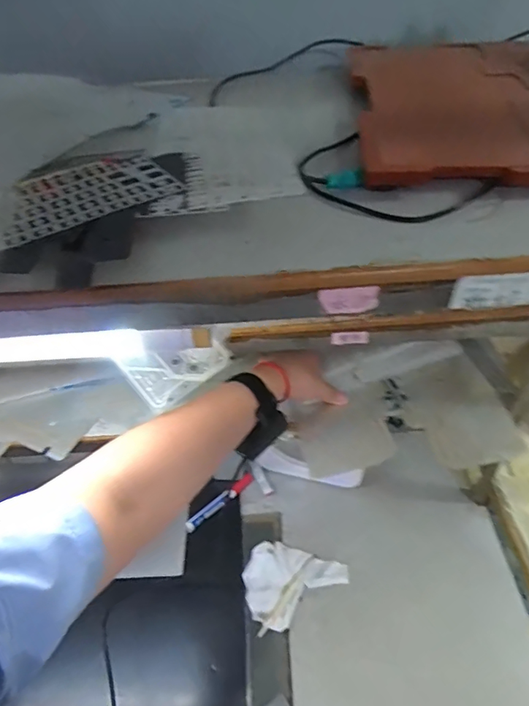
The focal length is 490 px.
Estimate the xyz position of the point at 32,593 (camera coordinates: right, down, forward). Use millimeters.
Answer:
(-138, 144, 291)

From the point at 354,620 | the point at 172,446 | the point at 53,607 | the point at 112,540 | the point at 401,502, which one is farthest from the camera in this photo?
the point at 401,502

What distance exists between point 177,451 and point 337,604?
1.396ft

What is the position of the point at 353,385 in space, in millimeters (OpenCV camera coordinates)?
(124, 45, 680)

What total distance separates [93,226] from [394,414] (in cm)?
46.8

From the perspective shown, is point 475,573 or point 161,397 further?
point 475,573

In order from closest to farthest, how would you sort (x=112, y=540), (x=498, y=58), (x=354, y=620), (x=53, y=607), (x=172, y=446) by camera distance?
(x=53, y=607), (x=112, y=540), (x=172, y=446), (x=498, y=58), (x=354, y=620)

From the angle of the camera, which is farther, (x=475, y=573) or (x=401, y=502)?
(x=401, y=502)

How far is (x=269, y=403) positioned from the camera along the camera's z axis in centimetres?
56.4

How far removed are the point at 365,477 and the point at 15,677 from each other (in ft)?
2.121

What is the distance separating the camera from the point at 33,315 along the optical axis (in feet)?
0.979

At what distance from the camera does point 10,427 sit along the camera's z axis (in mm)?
664

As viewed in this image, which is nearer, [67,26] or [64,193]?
[64,193]

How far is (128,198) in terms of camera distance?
0.316 metres

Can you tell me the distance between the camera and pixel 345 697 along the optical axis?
0.649 metres

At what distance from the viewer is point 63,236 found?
293 mm

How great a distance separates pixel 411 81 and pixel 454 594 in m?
0.674

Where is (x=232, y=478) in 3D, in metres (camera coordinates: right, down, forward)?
(-0.057, 0.224, 0.874)

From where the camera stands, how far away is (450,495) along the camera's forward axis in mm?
811

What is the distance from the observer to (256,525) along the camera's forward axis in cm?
81.4

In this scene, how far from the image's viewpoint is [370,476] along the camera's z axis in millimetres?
851

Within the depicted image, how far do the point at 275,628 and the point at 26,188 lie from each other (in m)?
0.640

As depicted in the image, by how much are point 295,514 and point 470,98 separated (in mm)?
649
